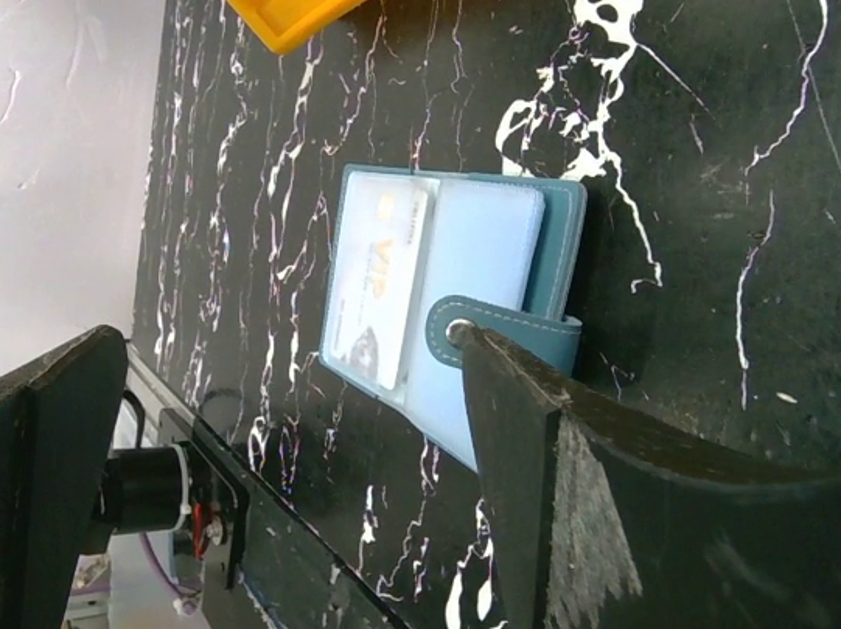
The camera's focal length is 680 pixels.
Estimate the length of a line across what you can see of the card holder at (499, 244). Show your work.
Physical size ≈ 10.1 cm
Edges: (439, 445), (467, 175)
Apparent size = sqrt((467 - 439)^2 + (445 - 175)^2) = 271 px
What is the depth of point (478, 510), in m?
0.248
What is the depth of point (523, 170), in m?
0.241
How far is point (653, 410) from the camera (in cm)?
18.8
